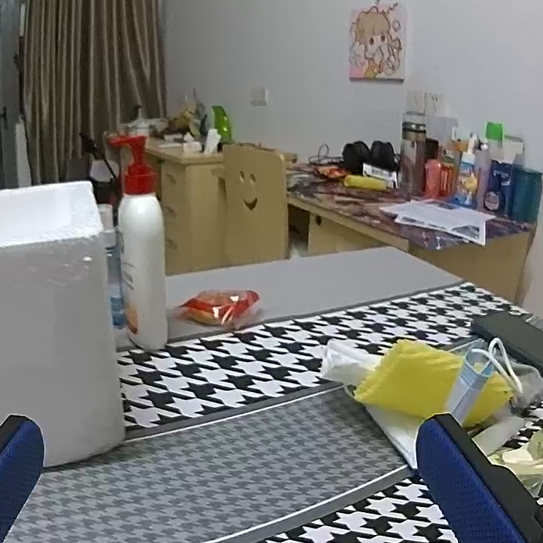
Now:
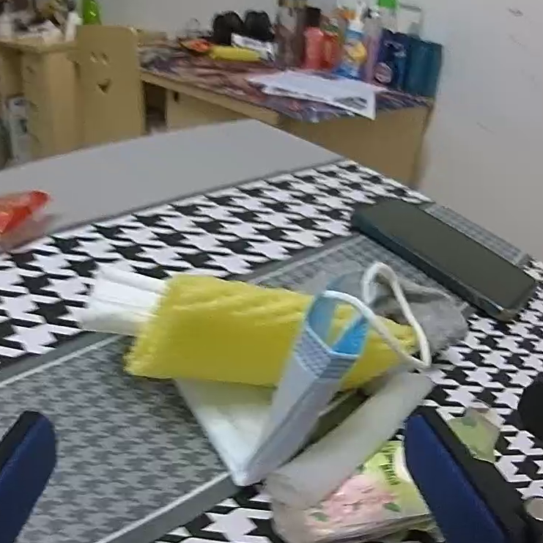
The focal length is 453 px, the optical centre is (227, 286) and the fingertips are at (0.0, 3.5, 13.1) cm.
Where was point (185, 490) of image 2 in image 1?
[382, 473]
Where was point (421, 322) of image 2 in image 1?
[520, 381]
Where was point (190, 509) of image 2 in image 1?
[385, 483]
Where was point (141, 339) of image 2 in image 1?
[366, 380]
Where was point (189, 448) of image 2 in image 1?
[381, 452]
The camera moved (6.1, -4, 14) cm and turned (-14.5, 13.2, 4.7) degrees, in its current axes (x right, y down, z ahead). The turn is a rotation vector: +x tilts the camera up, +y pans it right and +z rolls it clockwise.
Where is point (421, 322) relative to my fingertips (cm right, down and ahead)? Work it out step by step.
Match in image 1: (520, 381)
Lens distortion: too large to triangulate
Estimated depth ≈ 22.8 cm
Right of the camera ≈ 10.5 cm
Down from the camera ≈ 2.0 cm
Offset = (right, down, depth) - fingertips = (10.5, 2.0, 22.8) - (0.0, 3.5, 13.1) = (10.5, -1.5, 9.7) cm
Would closing now pinch that exact spot? no
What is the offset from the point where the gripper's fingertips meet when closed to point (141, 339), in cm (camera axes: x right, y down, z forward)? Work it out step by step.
Match in image 1: (366, 380)
Lens distortion: too large to triangulate
Estimated depth ≈ 17.0 cm
Right of the camera = (x - centre x) · depth / focal length = (141 - 227) · 17.0 / 453 = -3.2 cm
Down from the camera = (y - centre y) · depth / focal length = (339 - 286) · 17.0 / 453 = 2.0 cm
Offset = (right, down, depth) - fingertips = (-3.2, 2.0, 17.0) - (0.0, 3.5, 13.1) = (-3.2, -1.5, 3.9) cm
Would closing now pinch that exact spot? no
